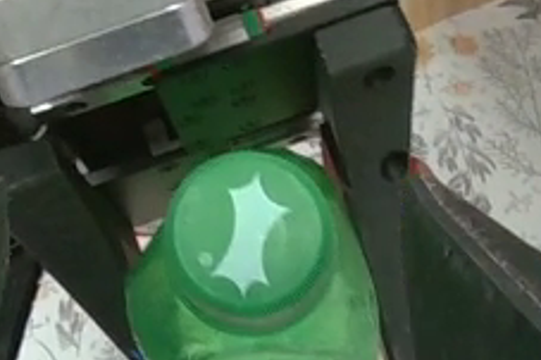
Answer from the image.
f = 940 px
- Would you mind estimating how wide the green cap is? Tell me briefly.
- 3.0 centimeters wide.
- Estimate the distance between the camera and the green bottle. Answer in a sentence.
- I'd estimate 15.5 centimeters.
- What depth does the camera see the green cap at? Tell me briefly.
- 15.7 centimeters from the camera.
